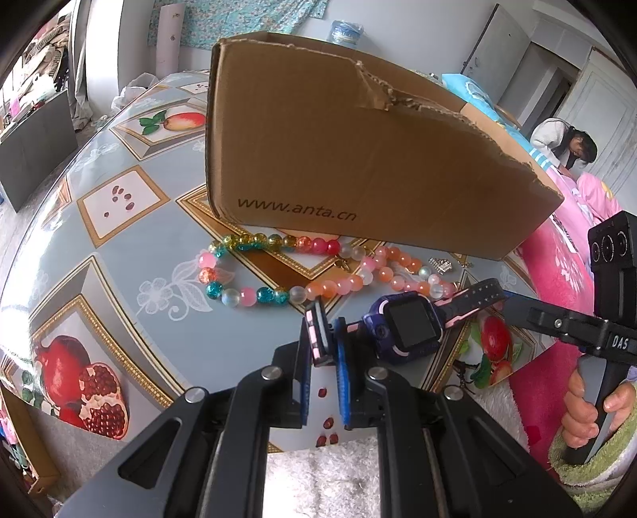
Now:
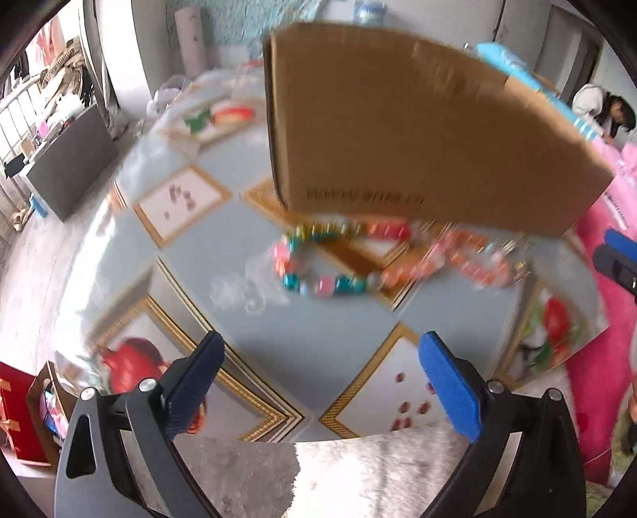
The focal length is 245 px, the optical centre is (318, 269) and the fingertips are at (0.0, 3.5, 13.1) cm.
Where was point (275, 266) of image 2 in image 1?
[199, 274]
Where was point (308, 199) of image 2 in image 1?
[239, 209]
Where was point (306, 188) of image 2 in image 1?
[237, 198]
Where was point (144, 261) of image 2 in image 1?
[80, 259]
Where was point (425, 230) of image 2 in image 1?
[356, 247]
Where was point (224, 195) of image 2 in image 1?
[162, 198]
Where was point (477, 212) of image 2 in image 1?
[411, 231]
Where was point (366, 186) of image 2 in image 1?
[297, 199]
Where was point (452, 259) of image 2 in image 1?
[382, 276]
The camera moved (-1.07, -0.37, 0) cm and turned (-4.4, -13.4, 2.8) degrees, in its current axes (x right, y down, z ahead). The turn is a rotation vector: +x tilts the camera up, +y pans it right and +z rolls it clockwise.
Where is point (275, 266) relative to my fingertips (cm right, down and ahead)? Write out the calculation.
In image 1: (199, 274)
Lens distortion: too large to triangulate
Depth by eye: about 13.9 cm
Right of the camera = (x - centre x) * depth / focal length = (275 - 318) * 13.9 / 245 = -2.4 cm
Down from the camera = (y - centre y) * depth / focal length = (266 - 269) * 13.9 / 245 = -0.2 cm
From the fingertips = (right, down, depth) - fingertips = (-2.4, -0.2, 13.9) - (0.0, 3.5, 13.1) = (-2.4, -3.7, 0.8) cm
Between the fingers? no
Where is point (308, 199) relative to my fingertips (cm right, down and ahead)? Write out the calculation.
In image 1: (239, 209)
Lens distortion: too large to triangulate
Depth by eye: about 14.7 cm
Right of the camera = (x - centre x) * depth / focal length = (308 - 318) * 14.7 / 245 = -0.6 cm
Down from the camera = (y - centre y) * depth / focal length = (199 - 269) * 14.7 / 245 = -4.2 cm
From the fingertips = (right, down, depth) - fingertips = (-0.6, -4.2, 14.7) - (0.0, 3.5, 13.1) = (-0.6, -7.7, 1.6) cm
Between the fingers? no
